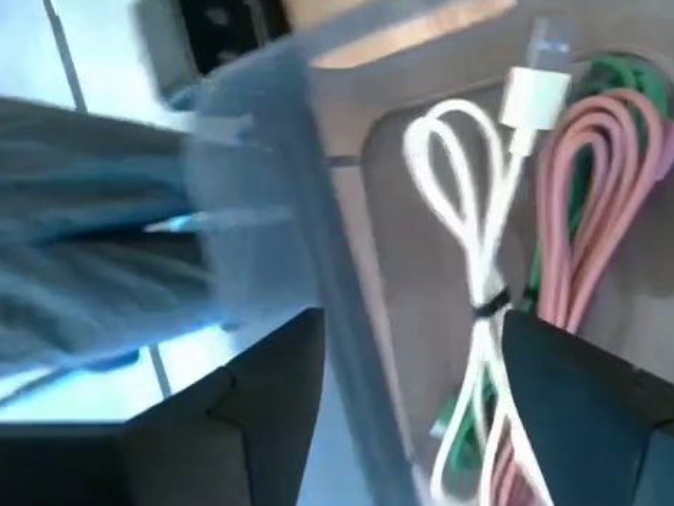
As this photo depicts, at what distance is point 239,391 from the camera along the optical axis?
6.8cm

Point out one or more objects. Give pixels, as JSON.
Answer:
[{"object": "green cable", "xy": [621, 72]}, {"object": "white USB cable", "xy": [485, 266]}, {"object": "pink cable", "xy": [585, 209]}]

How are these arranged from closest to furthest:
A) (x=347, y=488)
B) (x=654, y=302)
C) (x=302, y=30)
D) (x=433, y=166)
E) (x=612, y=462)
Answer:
(x=612, y=462), (x=654, y=302), (x=433, y=166), (x=302, y=30), (x=347, y=488)

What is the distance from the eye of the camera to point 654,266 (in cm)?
15.0

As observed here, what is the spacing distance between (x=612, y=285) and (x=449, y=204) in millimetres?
67

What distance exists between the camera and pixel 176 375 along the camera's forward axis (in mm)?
1873

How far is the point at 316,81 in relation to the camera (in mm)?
216

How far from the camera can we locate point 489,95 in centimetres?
17.1

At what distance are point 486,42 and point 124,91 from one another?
1791mm

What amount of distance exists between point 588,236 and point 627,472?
9.2 cm

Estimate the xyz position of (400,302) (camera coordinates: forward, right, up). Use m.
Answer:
(0.215, 0.029, -0.023)

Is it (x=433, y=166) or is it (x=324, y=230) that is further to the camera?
(x=324, y=230)

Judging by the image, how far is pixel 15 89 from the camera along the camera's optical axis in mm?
2146

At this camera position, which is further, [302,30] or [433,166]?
[302,30]

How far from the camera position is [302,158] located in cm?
22.6

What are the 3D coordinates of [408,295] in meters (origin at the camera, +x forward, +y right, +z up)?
(0.211, 0.033, -0.019)

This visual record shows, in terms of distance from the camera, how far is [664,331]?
152 mm

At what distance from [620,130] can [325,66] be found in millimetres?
130
